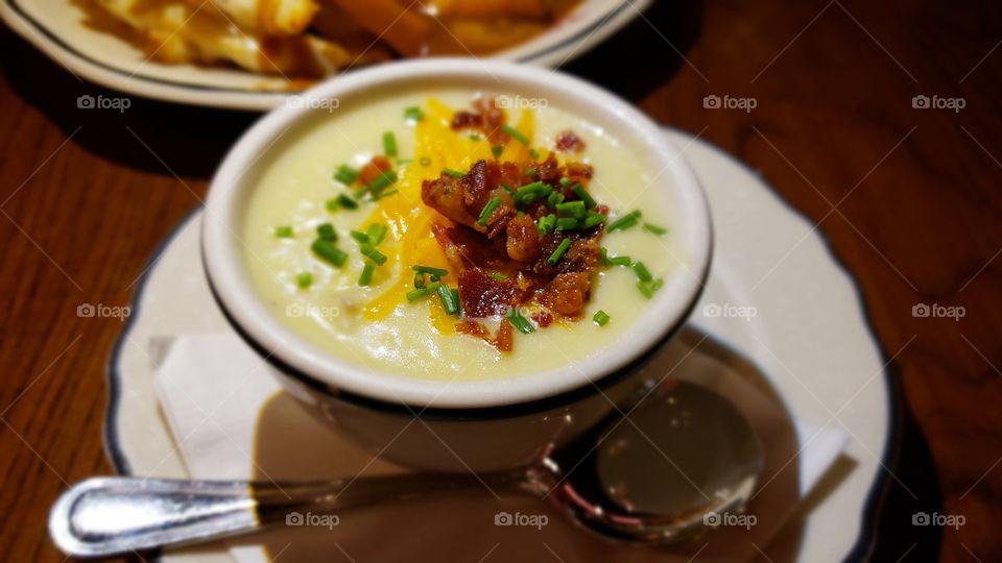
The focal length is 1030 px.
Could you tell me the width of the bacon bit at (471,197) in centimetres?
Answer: 1.5 centimeters
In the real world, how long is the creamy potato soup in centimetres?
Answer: 9.8 centimeters
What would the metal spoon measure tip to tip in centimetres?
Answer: 16.6 centimeters
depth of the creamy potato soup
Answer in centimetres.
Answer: 23.0 centimeters
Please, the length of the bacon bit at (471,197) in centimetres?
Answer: 2.1 centimeters
